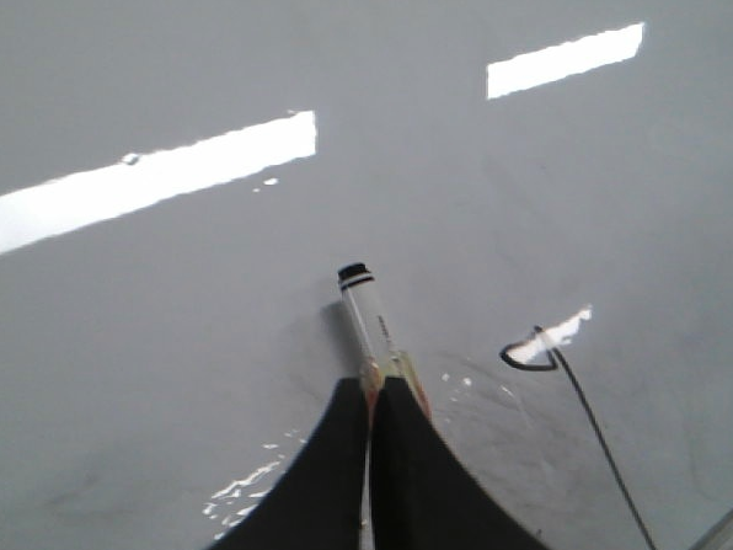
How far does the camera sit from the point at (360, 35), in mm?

330 mm

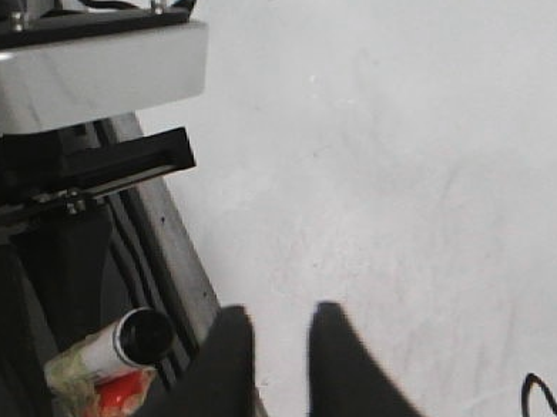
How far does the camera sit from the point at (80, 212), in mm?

244 mm

